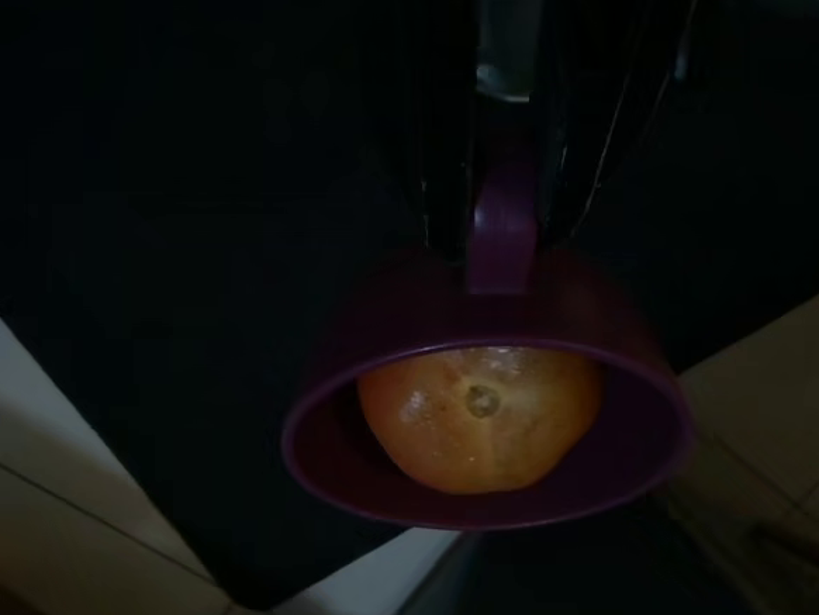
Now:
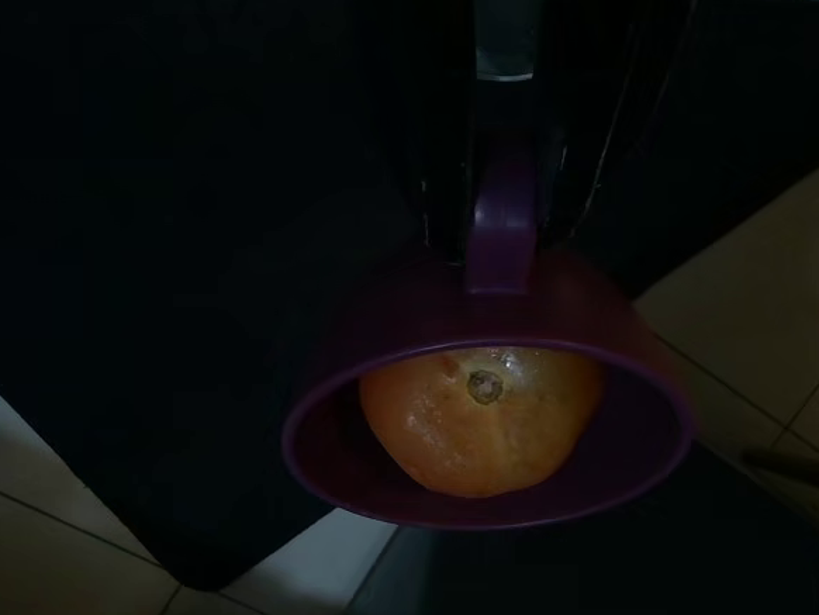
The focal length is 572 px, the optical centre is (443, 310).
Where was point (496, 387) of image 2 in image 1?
moved
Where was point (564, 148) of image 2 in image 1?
on the gripper
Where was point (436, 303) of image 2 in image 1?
on the gripper
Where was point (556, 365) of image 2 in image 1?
moved
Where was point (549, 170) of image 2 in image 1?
on the gripper
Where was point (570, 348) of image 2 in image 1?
on the gripper
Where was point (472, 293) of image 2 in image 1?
on the gripper
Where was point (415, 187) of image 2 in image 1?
on the gripper
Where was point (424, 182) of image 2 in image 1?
on the gripper
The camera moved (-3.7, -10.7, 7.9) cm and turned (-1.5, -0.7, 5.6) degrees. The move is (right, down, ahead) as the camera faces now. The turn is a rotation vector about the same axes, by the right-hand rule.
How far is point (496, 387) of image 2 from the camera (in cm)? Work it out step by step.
Match in image 1: it moved, so can't triangulate
Depth by eye ≈ 12.2 cm
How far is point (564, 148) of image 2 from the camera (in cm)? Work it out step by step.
Match in image 1: it moves with the camera, so can't triangulate
Depth by eye ≈ 7.4 cm
